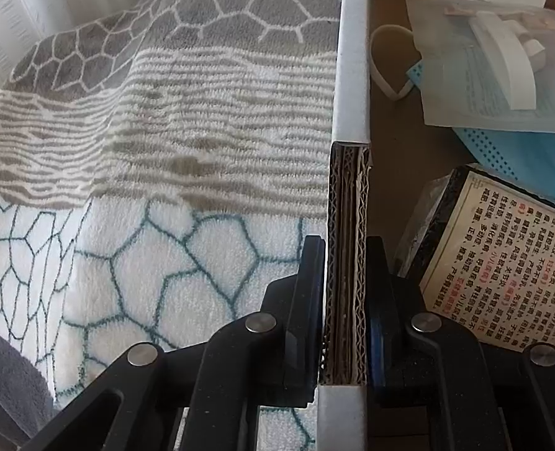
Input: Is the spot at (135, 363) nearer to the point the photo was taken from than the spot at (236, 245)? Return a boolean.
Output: True
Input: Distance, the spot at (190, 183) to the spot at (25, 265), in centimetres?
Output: 15.1 cm.
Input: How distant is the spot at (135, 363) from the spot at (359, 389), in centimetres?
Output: 4.5 cm.
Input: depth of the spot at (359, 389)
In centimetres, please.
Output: 7.0 cm.
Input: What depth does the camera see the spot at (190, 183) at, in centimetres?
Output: 15.8 cm.
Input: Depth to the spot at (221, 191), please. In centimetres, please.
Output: 15.6 cm.
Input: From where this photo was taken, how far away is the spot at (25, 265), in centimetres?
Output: 21.4 cm.
